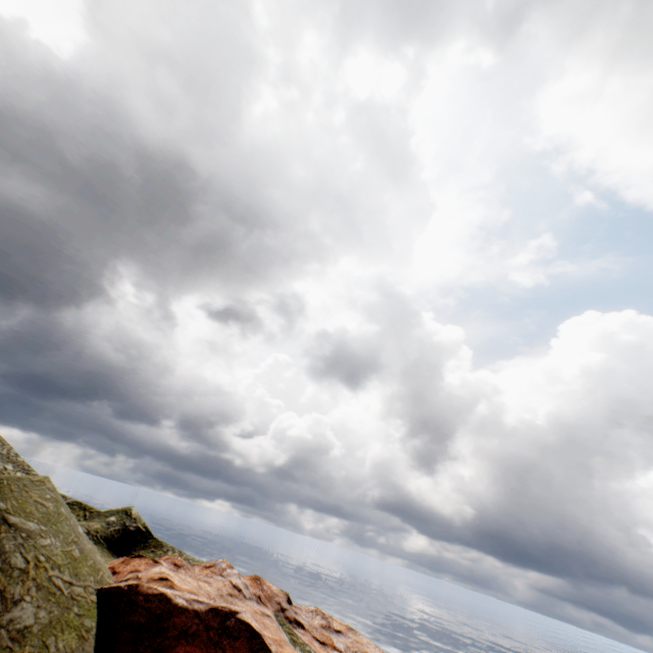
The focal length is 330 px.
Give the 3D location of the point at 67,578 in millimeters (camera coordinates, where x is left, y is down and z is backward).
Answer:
(16116, 15671, -20344)

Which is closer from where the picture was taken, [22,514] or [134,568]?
[22,514]

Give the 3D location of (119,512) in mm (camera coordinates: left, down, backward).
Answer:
(25787, 23240, -40750)

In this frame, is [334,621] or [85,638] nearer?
[85,638]

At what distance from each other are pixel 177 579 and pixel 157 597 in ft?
13.9

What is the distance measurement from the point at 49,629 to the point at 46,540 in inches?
208

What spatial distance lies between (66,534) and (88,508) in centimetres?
2526

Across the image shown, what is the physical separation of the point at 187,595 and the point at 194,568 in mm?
8700

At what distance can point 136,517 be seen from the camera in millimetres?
41219

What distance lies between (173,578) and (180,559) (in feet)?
16.7

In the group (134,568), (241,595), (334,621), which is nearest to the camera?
(134,568)

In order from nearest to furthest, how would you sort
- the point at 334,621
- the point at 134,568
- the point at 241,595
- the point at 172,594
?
the point at 172,594 → the point at 134,568 → the point at 241,595 → the point at 334,621

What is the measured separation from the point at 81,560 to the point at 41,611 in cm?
477

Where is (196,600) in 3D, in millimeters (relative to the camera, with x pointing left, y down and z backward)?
(9164, 19298, -23000)

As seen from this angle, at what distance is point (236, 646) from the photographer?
2125 centimetres

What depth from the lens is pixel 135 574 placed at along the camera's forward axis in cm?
2414

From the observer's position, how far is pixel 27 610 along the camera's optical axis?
17.0 m

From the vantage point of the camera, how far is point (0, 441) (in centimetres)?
4791

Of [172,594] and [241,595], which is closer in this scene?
[172,594]

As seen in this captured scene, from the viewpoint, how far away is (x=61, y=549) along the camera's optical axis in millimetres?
21391

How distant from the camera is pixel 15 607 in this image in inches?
662

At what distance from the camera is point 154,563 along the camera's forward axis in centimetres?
2731

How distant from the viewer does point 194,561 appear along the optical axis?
125 feet
